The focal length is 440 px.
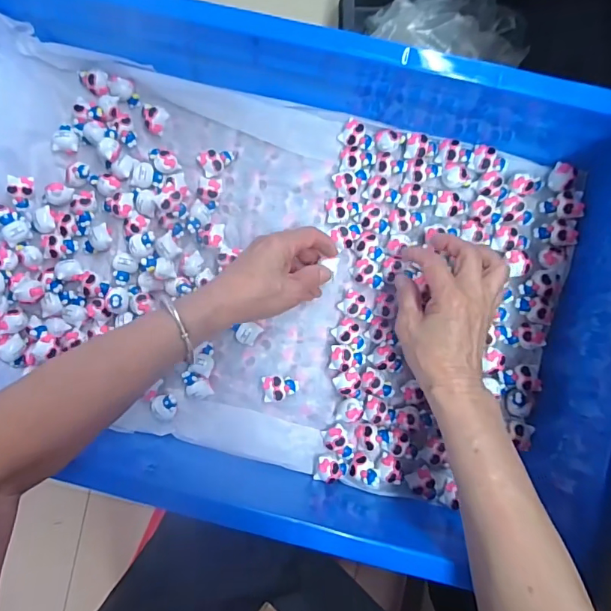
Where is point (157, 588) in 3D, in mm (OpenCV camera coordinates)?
(-145, 271, 413)

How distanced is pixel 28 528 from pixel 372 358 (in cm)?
90.9

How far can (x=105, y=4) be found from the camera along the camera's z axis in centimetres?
40.1

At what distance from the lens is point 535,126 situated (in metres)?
0.450

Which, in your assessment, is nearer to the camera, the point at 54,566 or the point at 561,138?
the point at 561,138

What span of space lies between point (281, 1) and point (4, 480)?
1097 mm

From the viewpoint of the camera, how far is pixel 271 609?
16.75 inches

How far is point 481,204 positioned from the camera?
448mm

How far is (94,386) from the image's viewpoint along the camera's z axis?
282 mm

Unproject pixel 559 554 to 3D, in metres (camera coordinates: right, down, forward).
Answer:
(0.163, 0.162, 0.309)

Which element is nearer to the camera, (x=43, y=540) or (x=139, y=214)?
(x=139, y=214)

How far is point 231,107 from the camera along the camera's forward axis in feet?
1.438

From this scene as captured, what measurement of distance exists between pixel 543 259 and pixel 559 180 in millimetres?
78

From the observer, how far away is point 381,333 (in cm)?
44.2

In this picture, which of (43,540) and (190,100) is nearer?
(190,100)

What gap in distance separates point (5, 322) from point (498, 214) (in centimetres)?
49.8

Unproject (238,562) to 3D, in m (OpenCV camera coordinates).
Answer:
(-0.071, 0.259, 0.443)

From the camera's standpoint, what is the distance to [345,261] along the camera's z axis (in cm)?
45.5

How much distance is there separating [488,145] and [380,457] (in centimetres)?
32.7

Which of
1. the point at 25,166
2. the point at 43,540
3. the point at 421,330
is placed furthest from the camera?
the point at 43,540

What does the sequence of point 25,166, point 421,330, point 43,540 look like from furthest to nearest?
point 43,540, point 25,166, point 421,330

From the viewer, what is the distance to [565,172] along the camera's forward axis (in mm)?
446

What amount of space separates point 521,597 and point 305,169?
1.264 feet
